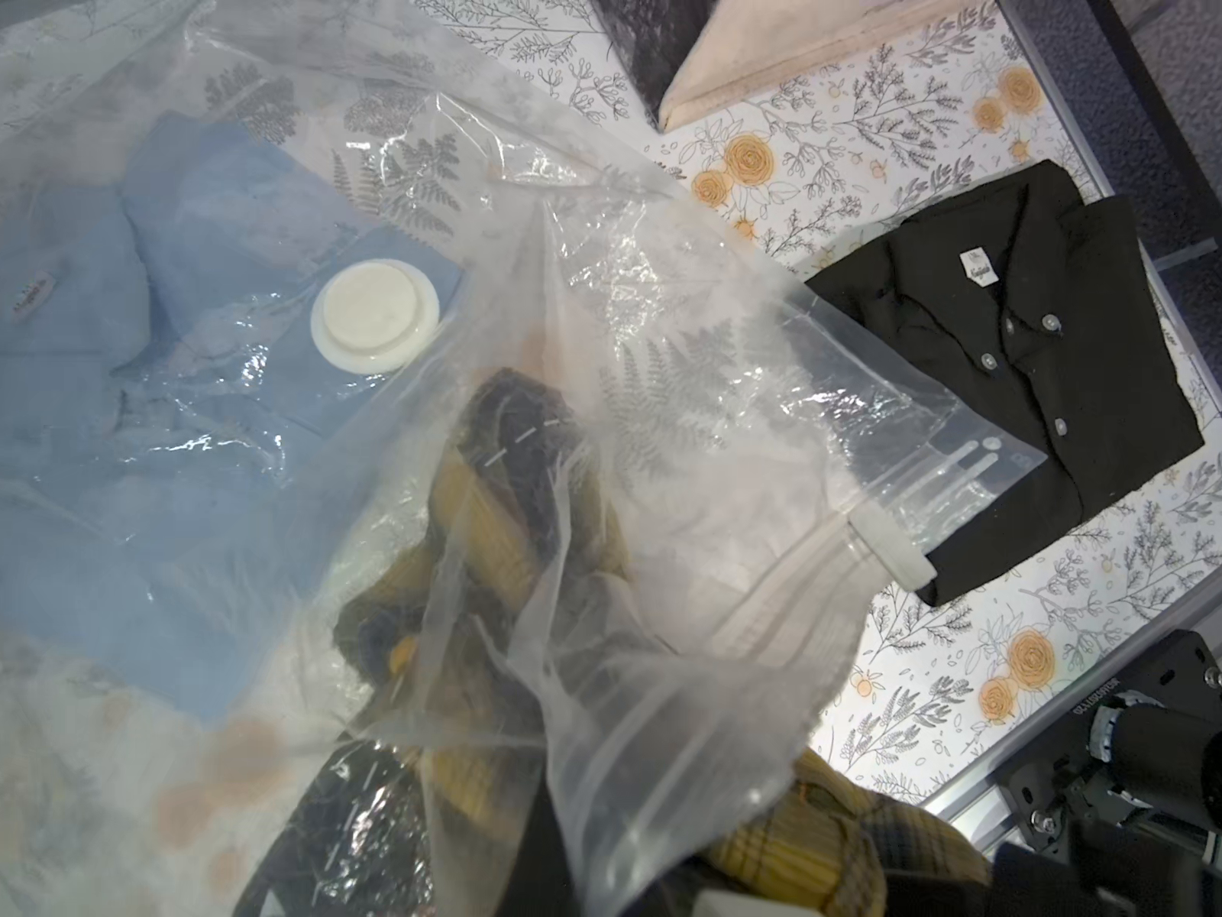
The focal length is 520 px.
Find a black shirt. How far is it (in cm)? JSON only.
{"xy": [1024, 356], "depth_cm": 38.8}
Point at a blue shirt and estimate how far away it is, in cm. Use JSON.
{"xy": [70, 396], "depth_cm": 29.8}
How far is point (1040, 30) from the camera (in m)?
0.454
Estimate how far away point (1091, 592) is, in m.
0.389
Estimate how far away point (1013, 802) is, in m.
0.356
